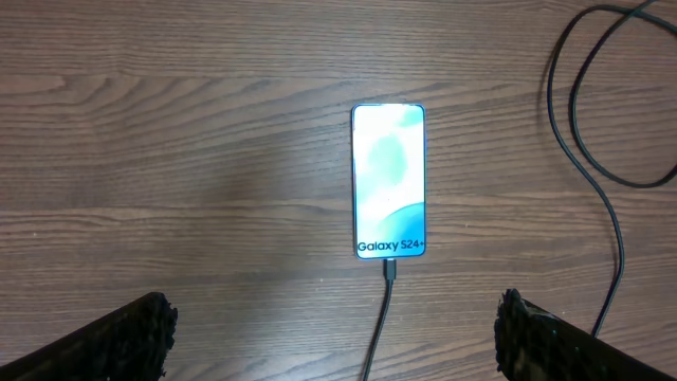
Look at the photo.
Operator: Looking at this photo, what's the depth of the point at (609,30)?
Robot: ~38.2 centimeters.
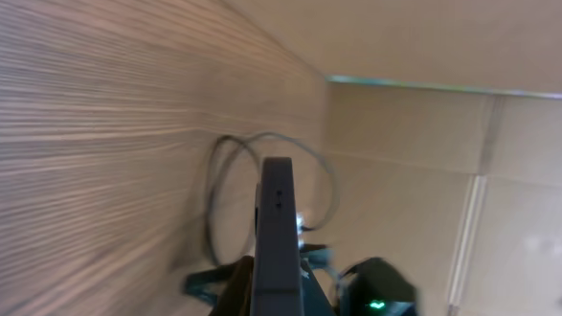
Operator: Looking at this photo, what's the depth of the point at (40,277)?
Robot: ~21.2 centimeters.
